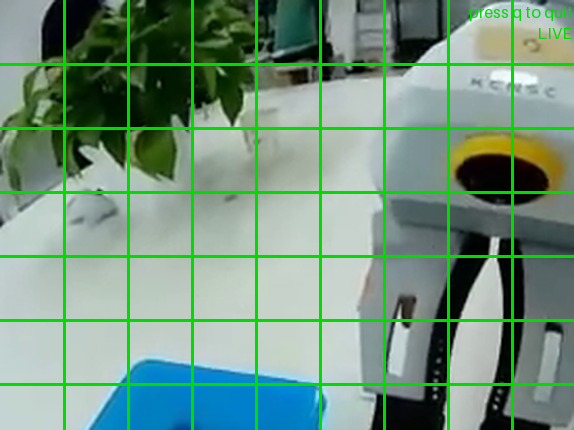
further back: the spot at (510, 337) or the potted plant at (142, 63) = The potted plant at (142, 63).
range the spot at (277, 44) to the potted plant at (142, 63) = 1.383 meters.
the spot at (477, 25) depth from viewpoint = 0.099 meters.
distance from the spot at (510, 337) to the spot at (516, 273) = 0.023 meters.
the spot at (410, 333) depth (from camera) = 0.135 meters.
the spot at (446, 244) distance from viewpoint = 0.142 meters.
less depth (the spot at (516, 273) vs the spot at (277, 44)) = The spot at (516, 273).
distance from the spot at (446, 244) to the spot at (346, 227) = 0.323 meters.
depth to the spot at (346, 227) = 0.465 meters.
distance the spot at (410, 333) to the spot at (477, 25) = 0.097 meters.
